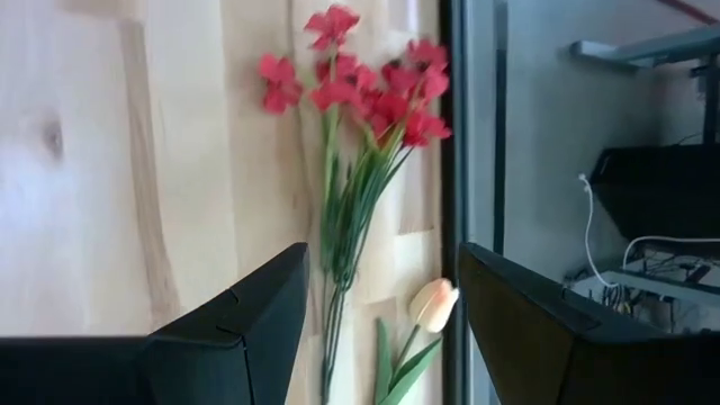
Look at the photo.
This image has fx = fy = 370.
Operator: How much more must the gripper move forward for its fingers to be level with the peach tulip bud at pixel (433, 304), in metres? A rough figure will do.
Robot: 0.16 meters along the approach axis.
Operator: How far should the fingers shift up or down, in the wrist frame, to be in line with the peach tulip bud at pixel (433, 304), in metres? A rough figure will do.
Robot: Estimate: 0.13 meters down.
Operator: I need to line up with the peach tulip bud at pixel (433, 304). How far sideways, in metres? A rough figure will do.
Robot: 0.05 meters right or so.
